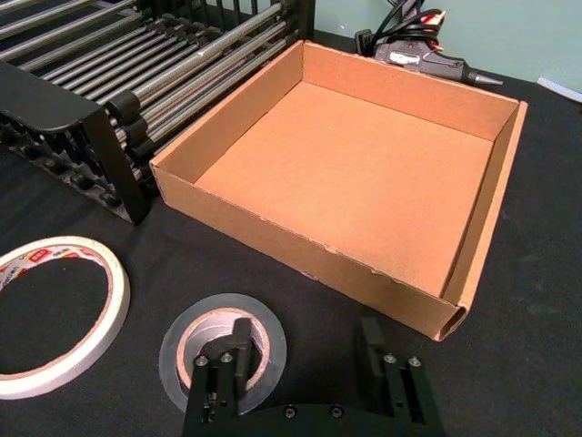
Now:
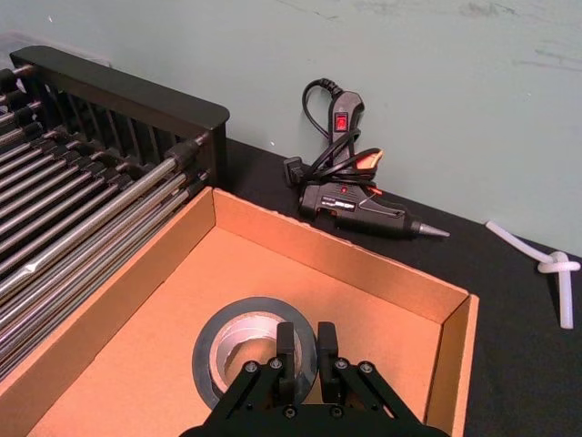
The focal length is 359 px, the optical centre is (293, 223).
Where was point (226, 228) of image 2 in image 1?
[311, 81]
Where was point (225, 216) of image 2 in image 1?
[311, 68]
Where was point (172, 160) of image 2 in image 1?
[278, 5]
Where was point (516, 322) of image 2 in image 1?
[559, 143]
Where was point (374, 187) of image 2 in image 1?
[436, 43]
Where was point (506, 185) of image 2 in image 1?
[560, 34]
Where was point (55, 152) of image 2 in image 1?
[166, 32]
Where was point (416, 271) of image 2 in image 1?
[474, 89]
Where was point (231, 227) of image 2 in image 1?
[316, 79]
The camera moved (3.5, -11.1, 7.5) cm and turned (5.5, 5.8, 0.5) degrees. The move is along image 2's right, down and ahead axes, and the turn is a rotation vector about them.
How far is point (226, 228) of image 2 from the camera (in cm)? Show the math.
In image 1: (311, 81)
Lens distortion: small
Corrected for the turn = (311, 81) rotated by (-5.5, -5.8, -0.5) degrees = (274, 120)
Disparity in y = 120 − 228 = -108 px
Pixels from centre = 120 − 223 = -103 px
Depth = (focal length × move down − pixels from centre × move ahead) / disparity = (359 × (-11.1) − (-103) × 7.5) / (-108) = (-3984.9 − (-772.5)) / (-108) = -3212.4 / (-108) = 29.7 cm
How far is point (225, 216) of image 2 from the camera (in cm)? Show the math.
In image 1: (311, 68)
Lens distortion: small
Corrected for the turn = (311, 68) rotated by (-5.5, -5.8, -0.5) degrees = (273, 107)
Disparity in y = 107 − 216 = -109 px
Pixels from centre = 107 − 223 = -116 px
Depth = (focal length × move down − pixels from centre × move ahead) / disparity = (359 × (-11.1) − (-116) × 7.5) / (-109) = (-3984.9 − (-870)) / (-109) = -3114.9 / (-109) = 28.6 cm
